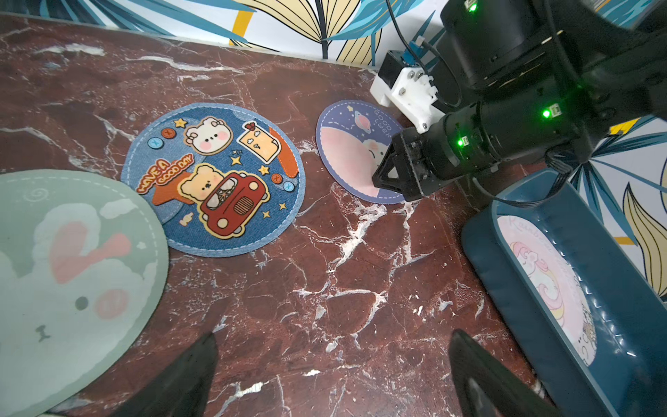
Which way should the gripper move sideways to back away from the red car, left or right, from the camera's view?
right
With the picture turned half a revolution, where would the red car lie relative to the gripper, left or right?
right
